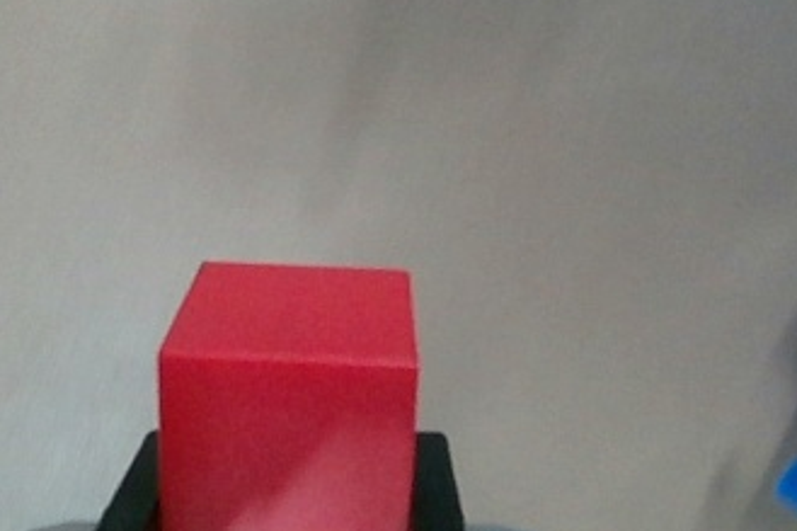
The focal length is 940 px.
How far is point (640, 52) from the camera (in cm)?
26.5
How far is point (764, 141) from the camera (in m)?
0.27
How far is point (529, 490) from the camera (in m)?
0.29
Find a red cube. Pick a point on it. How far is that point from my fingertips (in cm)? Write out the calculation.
Where the fingertips would meet: pixel (294, 525), depth ≈ 16.4 cm
Red cube: pixel (284, 360), depth ≈ 12.6 cm
Forward = object depth - fingertip depth = 12.6 - 16.4 = -3.8 cm
Right of the fingertips ≈ 0.1 cm
Down from the fingertips ≈ -3.7 cm
Straight-line distance = √(forward² + right² + down²) = √((-3.8)² + 0.1² + (-3.7)²) = 5.3 cm
